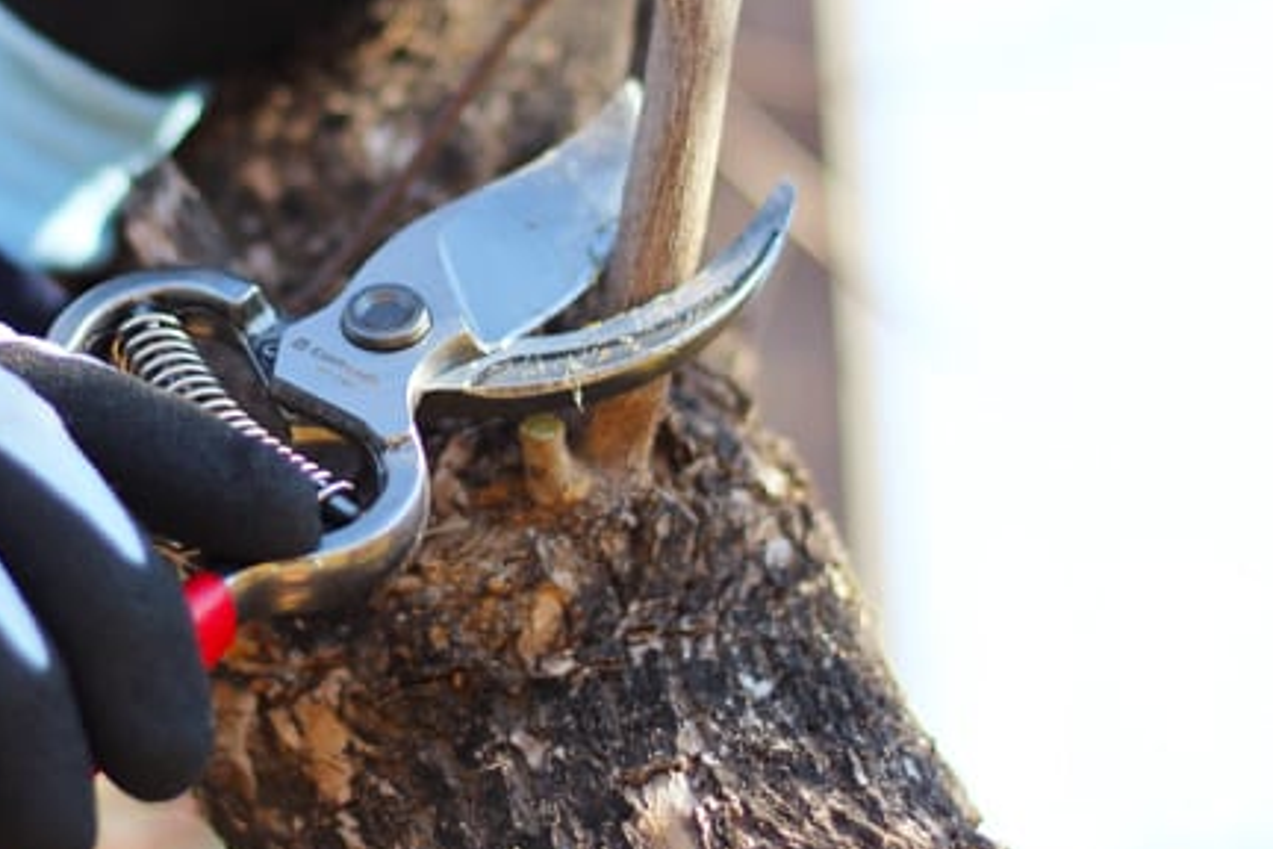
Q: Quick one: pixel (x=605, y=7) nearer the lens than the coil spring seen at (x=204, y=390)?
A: no
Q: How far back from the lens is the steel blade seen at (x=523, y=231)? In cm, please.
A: 43.4 centimeters
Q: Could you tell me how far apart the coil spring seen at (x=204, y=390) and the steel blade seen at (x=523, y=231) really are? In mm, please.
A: 58 millimeters
